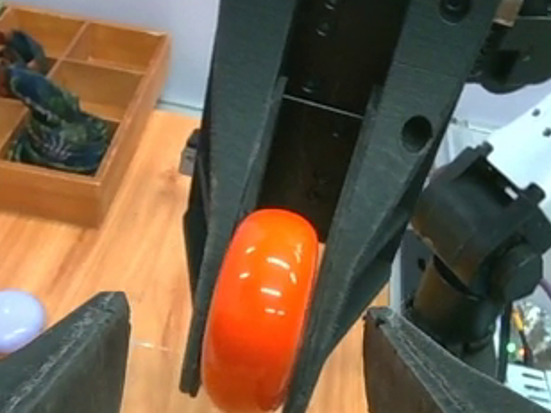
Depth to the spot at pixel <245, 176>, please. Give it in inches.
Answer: Around 7.1 inches.
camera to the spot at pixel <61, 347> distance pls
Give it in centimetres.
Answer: Around 10.7 centimetres.
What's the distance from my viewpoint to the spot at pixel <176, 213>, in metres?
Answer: Around 0.605 metres.
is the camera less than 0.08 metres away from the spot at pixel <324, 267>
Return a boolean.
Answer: False
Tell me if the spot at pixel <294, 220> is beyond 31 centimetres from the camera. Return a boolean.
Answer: False
